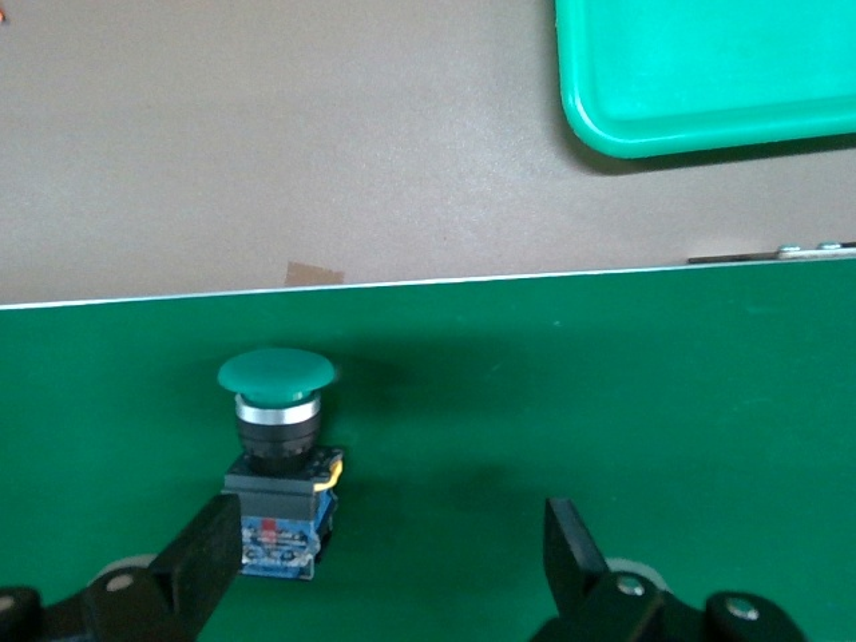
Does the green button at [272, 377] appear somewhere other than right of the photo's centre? Yes
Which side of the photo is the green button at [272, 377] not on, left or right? Right
